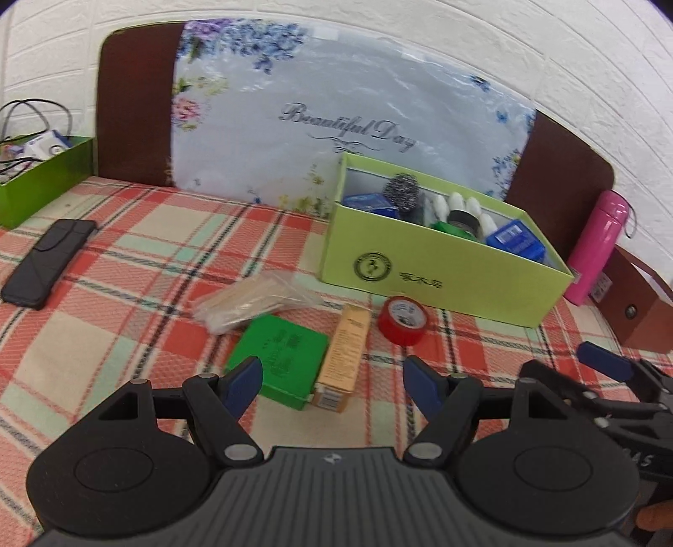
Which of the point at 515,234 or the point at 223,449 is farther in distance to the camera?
the point at 515,234

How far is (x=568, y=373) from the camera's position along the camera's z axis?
293 millimetres

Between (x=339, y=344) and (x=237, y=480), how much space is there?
0.574 feet

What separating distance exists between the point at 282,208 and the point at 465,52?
0.345m

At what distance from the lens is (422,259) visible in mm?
286

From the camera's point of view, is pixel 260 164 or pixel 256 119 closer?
pixel 256 119

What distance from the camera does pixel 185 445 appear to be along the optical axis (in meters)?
0.058

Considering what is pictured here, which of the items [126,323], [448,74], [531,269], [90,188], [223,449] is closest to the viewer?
[223,449]

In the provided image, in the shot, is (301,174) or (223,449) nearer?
(223,449)

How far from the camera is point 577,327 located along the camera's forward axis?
359mm

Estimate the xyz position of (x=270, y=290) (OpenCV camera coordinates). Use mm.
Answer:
(-52, 4, 257)

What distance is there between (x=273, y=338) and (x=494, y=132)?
37.7cm

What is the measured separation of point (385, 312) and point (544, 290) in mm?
190

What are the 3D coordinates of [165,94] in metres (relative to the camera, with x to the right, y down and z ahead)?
(-0.233, -0.266, 0.331)

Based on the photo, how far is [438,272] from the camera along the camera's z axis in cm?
29.4

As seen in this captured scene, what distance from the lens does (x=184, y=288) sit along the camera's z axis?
0.267 m

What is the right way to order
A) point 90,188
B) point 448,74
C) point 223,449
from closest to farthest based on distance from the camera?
point 223,449
point 448,74
point 90,188

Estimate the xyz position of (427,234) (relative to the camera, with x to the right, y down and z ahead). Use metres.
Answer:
(0.084, -0.045, 0.267)

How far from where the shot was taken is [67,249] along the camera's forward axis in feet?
0.820

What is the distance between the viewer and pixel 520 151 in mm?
355

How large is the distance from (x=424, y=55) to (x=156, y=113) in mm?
373

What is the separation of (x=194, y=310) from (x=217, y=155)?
25.8cm

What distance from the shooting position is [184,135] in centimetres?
36.9
